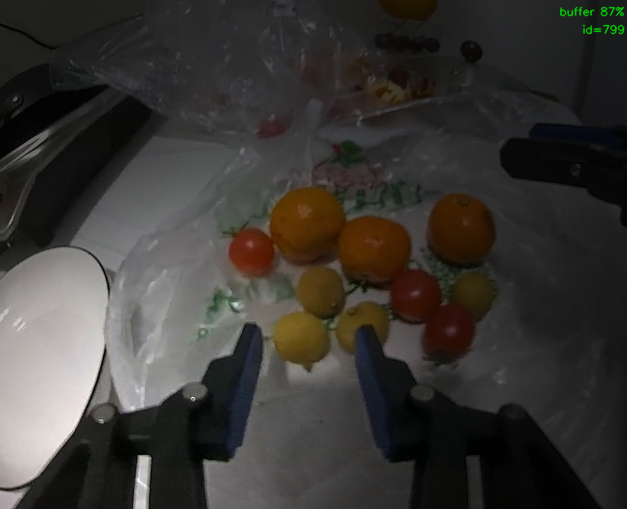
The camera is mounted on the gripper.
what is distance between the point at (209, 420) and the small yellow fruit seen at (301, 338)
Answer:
approx 7.2 cm
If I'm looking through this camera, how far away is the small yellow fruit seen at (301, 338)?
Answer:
13.5 cm, roughly.
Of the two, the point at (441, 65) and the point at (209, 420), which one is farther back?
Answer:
The point at (441, 65) is deeper.
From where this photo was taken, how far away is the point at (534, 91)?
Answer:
Maybe 29.4 cm.
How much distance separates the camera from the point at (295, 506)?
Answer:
Depth: 9.8 cm.
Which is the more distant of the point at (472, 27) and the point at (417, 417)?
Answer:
The farther one is the point at (472, 27).
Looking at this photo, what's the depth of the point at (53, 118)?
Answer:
It's 25.1 cm away.
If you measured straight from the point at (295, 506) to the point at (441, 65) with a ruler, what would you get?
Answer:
About 41.7 cm.
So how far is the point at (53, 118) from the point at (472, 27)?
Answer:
Close to 73.7 cm.
